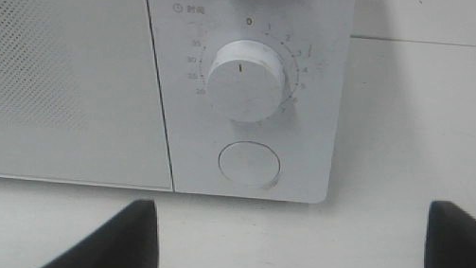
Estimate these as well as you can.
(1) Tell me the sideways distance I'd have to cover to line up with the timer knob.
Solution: 2.1 centimetres to the left.
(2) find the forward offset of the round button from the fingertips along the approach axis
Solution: 14.3 centimetres.
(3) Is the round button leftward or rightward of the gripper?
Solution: Left.
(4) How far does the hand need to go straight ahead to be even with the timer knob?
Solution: 10.6 centimetres.
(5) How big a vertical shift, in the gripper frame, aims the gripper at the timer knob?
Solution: 0.7 centimetres up.
